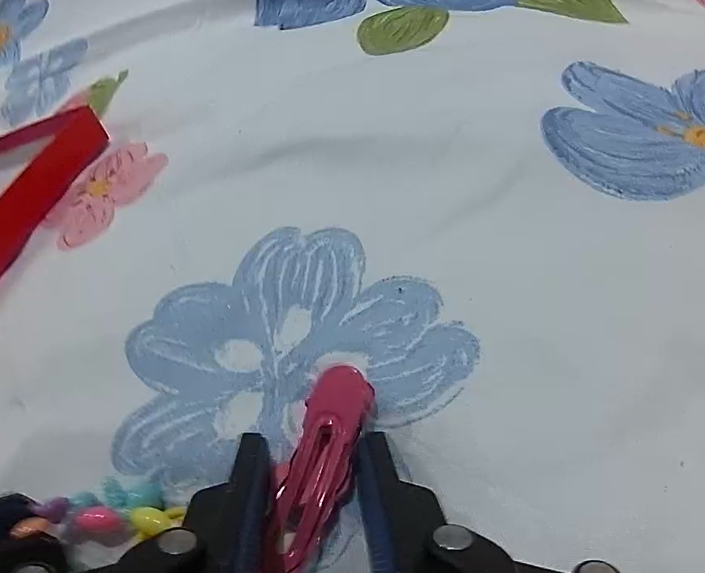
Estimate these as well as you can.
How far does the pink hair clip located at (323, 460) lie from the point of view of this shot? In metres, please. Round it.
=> Around 0.11 m
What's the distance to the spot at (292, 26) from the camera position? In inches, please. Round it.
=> Around 11 in
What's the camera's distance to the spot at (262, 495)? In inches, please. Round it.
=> Around 4 in
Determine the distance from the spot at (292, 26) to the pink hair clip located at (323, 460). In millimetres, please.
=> Around 279 mm
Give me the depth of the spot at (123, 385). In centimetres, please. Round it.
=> Around 15 cm
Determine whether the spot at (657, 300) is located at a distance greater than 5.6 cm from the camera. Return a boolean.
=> True
